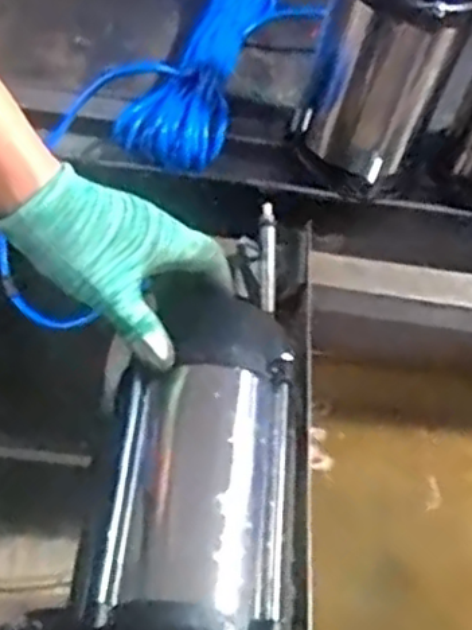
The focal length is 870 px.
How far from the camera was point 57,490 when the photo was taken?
4.663 feet

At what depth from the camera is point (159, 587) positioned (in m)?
0.470

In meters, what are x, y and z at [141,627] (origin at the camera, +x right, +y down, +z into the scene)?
(-0.049, 0.161, 0.438)

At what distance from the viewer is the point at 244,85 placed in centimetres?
95.7

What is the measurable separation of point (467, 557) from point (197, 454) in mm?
384

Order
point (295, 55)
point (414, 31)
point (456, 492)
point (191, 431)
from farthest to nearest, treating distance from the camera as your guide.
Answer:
point (295, 55) > point (456, 492) > point (414, 31) > point (191, 431)

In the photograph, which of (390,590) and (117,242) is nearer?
(117,242)

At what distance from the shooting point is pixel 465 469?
2.721 ft

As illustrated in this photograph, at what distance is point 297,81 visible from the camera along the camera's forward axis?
3.143 feet

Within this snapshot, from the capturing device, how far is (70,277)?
1.739 ft

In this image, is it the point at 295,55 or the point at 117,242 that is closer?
the point at 117,242

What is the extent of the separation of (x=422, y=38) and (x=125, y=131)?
0.279 metres

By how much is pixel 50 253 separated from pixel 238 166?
37.7 cm

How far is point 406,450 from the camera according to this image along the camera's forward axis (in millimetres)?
848

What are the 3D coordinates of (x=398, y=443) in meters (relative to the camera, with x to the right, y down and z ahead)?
(0.160, 0.127, 0.853)

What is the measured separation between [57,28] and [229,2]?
0.631 ft

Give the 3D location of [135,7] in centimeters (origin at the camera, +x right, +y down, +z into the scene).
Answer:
(-11.8, -35.6, 101.8)

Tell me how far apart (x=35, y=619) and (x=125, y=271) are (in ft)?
2.919

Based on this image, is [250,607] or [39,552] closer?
[250,607]

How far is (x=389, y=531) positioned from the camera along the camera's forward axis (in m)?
0.805

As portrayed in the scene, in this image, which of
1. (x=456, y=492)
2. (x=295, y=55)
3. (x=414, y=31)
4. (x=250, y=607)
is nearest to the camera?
(x=250, y=607)

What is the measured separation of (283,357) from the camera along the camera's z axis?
1.851 ft

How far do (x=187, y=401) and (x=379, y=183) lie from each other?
39.4 cm
